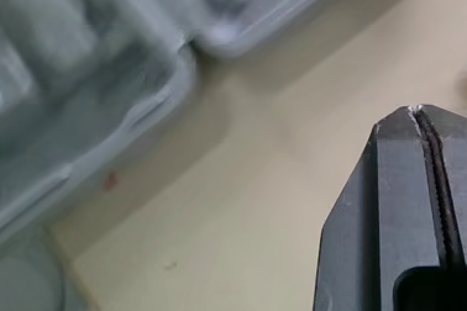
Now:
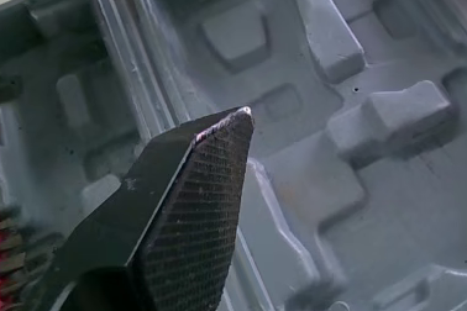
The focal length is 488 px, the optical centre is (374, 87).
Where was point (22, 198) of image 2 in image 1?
out of view
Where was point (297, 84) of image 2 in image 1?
out of view
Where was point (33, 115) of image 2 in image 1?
out of view
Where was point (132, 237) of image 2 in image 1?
on the gripper
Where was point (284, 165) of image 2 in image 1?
out of view
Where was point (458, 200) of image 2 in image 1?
out of view
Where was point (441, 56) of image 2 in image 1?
out of view
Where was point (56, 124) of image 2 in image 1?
out of view
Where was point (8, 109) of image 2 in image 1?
out of view
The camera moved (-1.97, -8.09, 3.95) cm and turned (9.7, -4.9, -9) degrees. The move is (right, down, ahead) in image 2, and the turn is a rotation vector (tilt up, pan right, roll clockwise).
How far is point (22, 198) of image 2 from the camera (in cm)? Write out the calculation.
Match in image 1: out of view, so can't triangulate
Depth ≈ 18.5 cm
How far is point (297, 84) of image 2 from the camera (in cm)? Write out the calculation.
Match in image 1: out of view, so can't triangulate
Depth ≈ 20.8 cm
